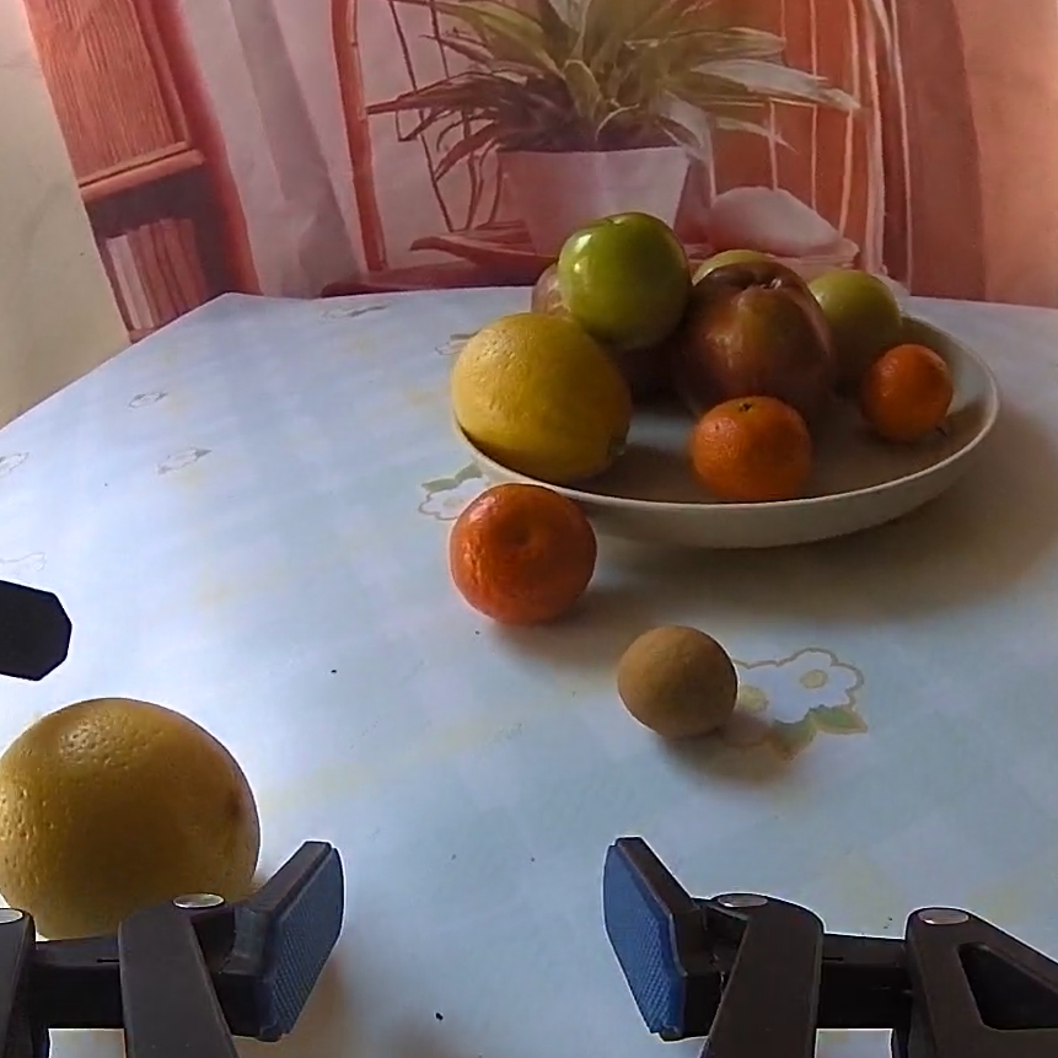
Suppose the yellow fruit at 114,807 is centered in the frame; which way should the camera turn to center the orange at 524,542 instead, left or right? right
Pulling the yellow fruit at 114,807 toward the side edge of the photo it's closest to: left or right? left
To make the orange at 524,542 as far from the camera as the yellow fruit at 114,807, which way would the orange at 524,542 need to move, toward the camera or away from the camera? toward the camera
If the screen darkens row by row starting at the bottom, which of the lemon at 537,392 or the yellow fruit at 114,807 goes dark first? the yellow fruit
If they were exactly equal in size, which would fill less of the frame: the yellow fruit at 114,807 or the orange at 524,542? the orange
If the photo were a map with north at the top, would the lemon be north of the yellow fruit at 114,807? yes
